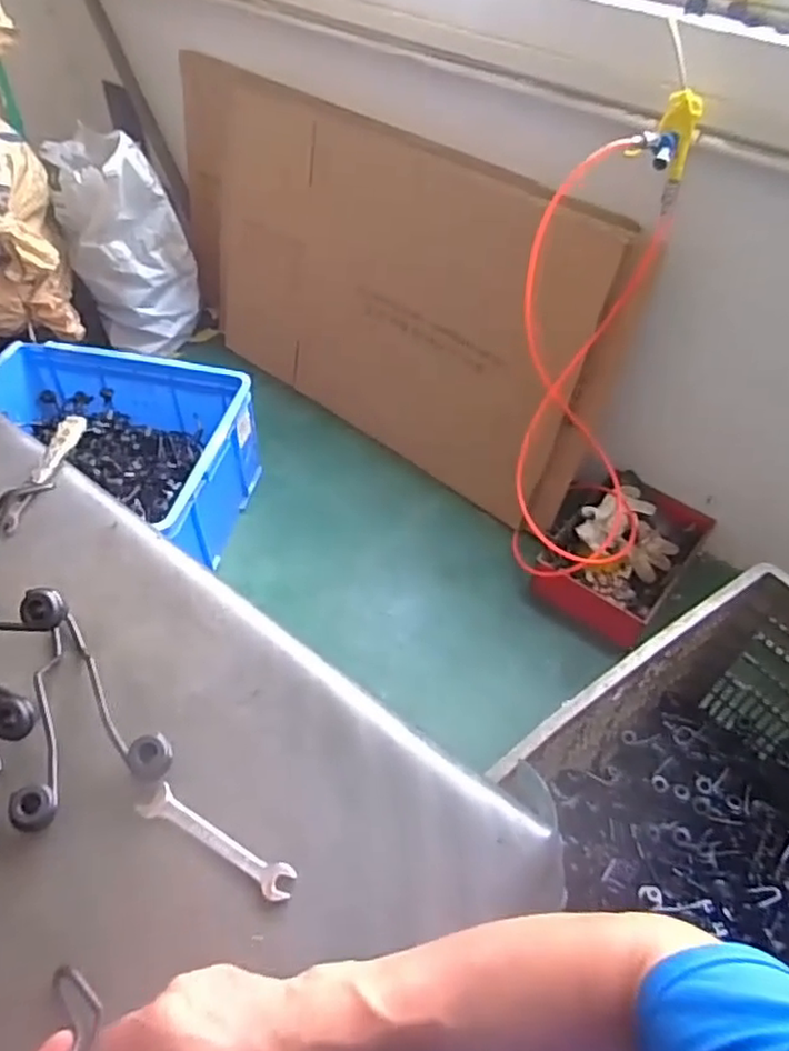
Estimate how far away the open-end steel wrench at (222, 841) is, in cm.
53.9
